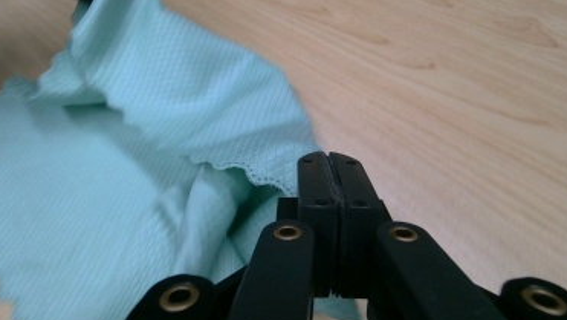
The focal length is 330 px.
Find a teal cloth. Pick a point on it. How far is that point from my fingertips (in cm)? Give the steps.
Where the fingertips would meet: pixel (325, 189), depth ~ 11.2 cm
Teal cloth: pixel (138, 150), depth ~ 17.0 cm
Forward = object depth - fingertip depth = 17.0 - 11.2 = 5.8 cm
Right of the fingertips ~ -9.1 cm
Down from the fingertips ~ -1.6 cm
Distance = sqrt(forward**2 + right**2 + down**2) = sqrt(5.8**2 + (-9.1)**2 + (-1.6)**2) = 10.9 cm
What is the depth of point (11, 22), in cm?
24.0
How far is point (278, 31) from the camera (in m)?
0.219
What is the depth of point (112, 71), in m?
0.173
